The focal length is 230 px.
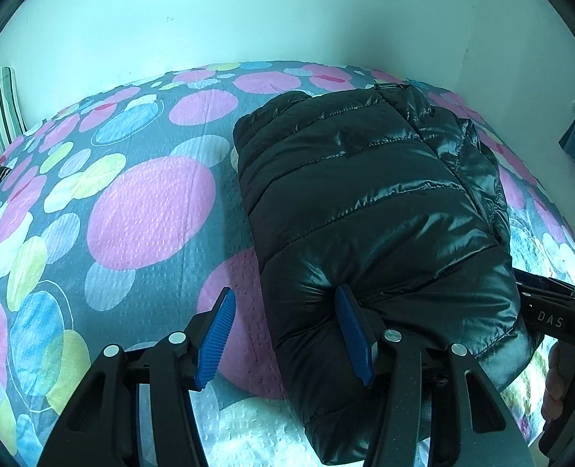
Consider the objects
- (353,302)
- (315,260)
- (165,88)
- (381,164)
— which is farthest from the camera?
(165,88)

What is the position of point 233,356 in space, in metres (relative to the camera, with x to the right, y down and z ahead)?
(-0.036, 0.081, 0.137)

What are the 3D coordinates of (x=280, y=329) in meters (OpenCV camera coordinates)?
(-0.004, 0.051, 0.119)

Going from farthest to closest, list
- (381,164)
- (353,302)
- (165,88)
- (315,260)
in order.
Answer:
(165,88) → (381,164) → (315,260) → (353,302)

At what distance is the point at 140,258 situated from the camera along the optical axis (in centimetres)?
18.5

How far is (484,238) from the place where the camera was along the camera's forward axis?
0.105 metres

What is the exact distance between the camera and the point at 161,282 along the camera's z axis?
17.2cm

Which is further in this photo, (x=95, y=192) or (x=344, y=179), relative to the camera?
(x=95, y=192)

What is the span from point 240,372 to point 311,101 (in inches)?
9.19

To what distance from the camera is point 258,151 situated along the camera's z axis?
0.201 metres

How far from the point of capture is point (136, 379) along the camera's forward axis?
5.8cm

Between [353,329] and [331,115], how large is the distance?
0.171 meters

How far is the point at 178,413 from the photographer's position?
41mm

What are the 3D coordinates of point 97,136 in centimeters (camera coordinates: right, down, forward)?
(-38.4, -19.7, 32.5)

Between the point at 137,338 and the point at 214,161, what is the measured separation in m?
0.222

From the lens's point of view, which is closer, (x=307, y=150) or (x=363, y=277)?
(x=363, y=277)

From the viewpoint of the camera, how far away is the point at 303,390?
0.317ft

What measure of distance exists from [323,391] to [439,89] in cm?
106.7

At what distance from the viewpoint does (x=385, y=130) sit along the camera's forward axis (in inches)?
6.16

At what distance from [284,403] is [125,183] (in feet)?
0.979

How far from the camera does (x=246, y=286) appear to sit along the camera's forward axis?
17.7 centimetres

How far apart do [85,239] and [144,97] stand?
0.425 meters

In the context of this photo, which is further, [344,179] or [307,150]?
[307,150]
